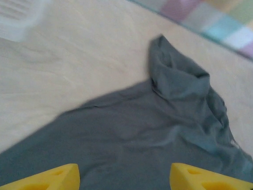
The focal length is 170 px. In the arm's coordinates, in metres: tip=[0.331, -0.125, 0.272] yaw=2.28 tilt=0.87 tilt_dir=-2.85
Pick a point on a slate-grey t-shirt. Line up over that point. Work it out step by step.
Slate-grey t-shirt: pixel (161, 133)
Where the gripper would land: (63, 167)
Offset right in the picture ≈ 0.209 m
Offset up in the picture ≈ 0.072 m
Picture right, in the arm's axes = (cos(yaw), sin(yaw)) = (cos(2.28), sin(2.28)) = (-0.651, 0.759)
Picture up, in the arm's axes = (-sin(yaw), cos(yaw)) = (-0.759, -0.651)
Move = offset right · picture right + offset up · picture up = 0.209 · (-0.651, 0.759) + 0.072 · (-0.759, -0.651) = (-0.191, 0.112) m
Goal = tip + move = (0.331, -0.125) + (-0.191, 0.112) = (0.140, -0.013) m
Length of the move = √((-0.191)² + 0.112²) = 0.221 m
Lined up already (within 0.02 m)? 0.221 ≥ 0.02, so no
